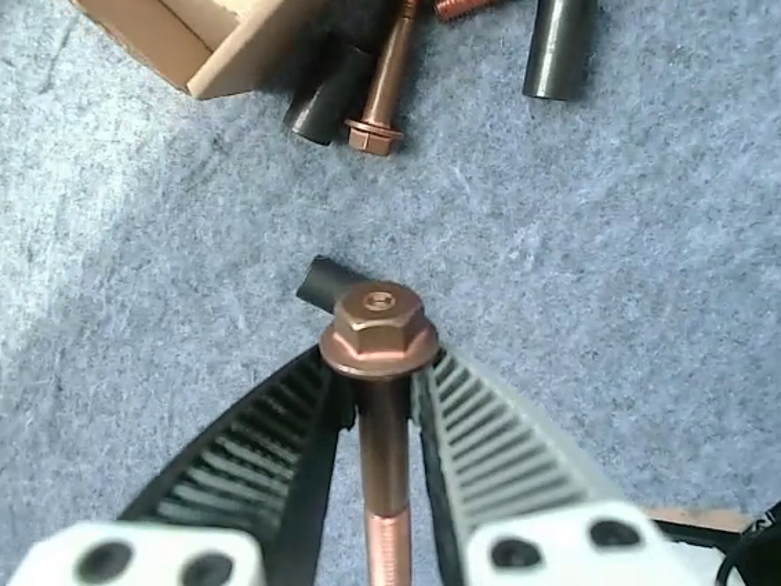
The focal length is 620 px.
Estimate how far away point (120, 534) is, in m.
0.07
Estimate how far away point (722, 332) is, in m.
0.23
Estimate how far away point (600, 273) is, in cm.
23.1
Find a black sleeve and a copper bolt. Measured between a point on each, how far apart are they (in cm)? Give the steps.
Black sleeve: pixel (322, 284), depth: about 22.6 cm
Copper bolt: pixel (380, 332), depth: about 11.4 cm
Offset in the image plane: about 2.5 cm
Depth offset = 22.6 - 11.4 = 11.2 cm
Straight-line distance = sqrt(offset in the image plane^2 + depth offset^2) = sqrt(2.5^2 + 11.2^2) = 11.5 cm
